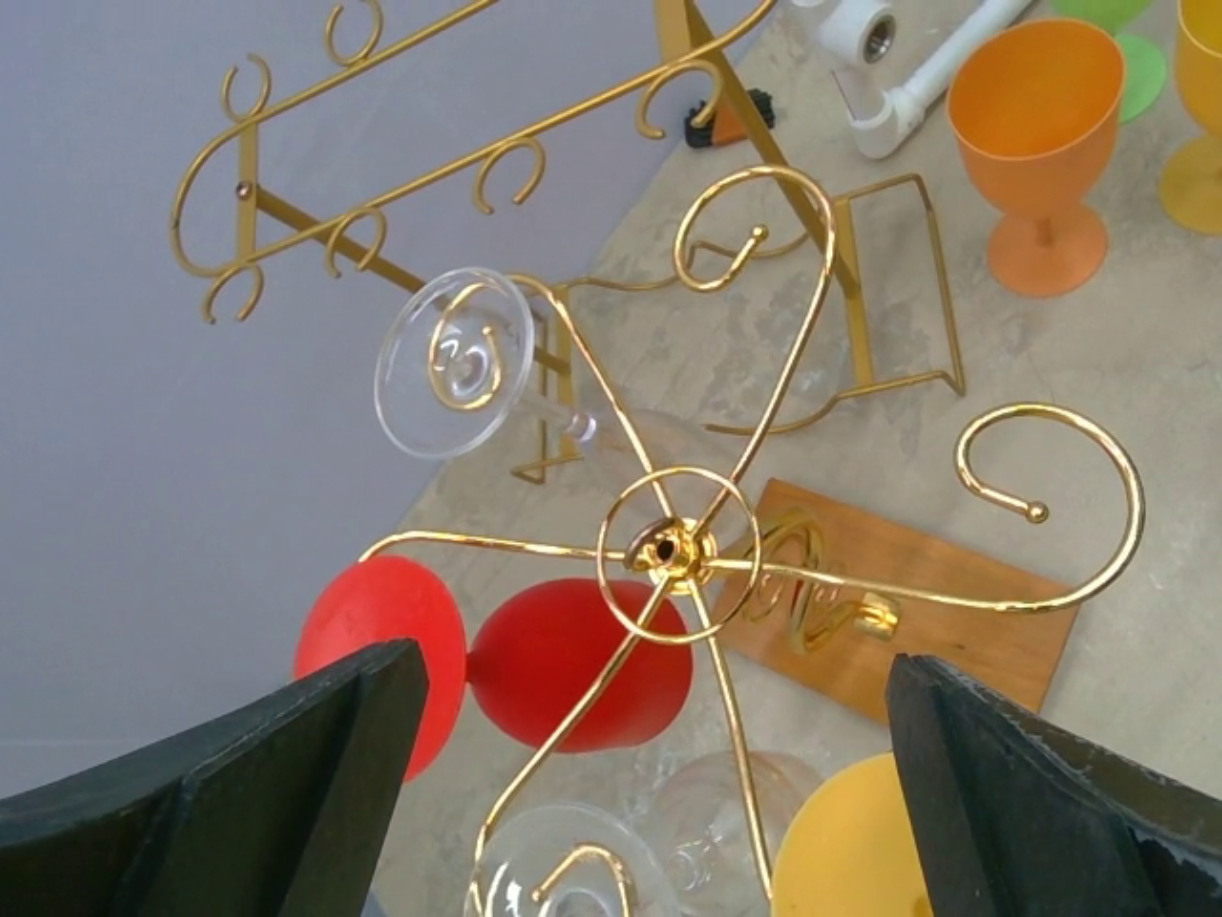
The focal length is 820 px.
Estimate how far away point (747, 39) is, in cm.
70.6
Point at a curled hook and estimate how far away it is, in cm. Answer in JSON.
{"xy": [266, 77], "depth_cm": 40.3}
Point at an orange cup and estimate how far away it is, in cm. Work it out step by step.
Pixel: (1035, 90)
Edges: (963, 157), (1110, 157)
Span in the image = 1110 - 963 = 147 px
Physical span ≈ 7.8 cm
Depth = focal length * physical span / span in the image = 820 * 7.8 / 147 = 43.5 cm
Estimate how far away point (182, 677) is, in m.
0.670
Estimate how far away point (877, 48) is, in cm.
48.9
